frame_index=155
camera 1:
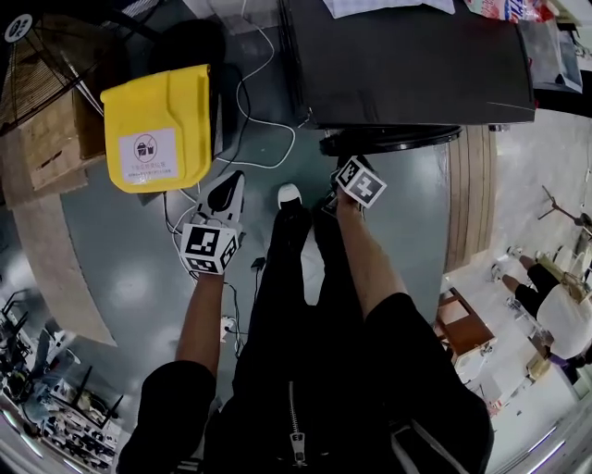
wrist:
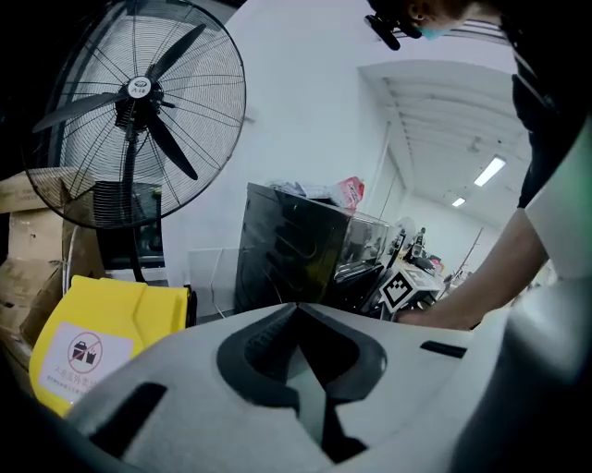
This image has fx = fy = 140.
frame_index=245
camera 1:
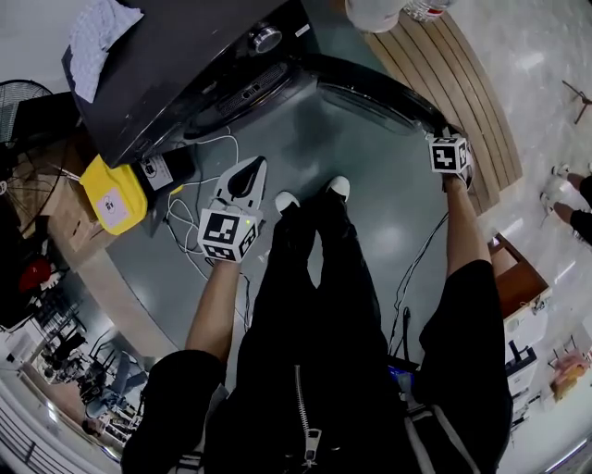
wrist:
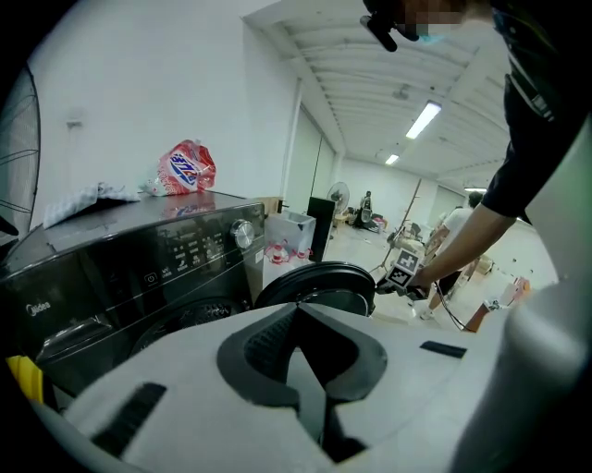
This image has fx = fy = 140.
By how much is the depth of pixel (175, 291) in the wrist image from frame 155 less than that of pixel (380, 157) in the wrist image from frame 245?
379.5 centimeters
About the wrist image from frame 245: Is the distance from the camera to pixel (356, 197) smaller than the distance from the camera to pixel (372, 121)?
No
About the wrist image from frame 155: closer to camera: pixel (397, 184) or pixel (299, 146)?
Pixel (299, 146)
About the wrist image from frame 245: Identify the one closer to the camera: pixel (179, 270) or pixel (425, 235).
Pixel (179, 270)
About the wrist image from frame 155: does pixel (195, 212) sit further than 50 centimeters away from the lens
Yes
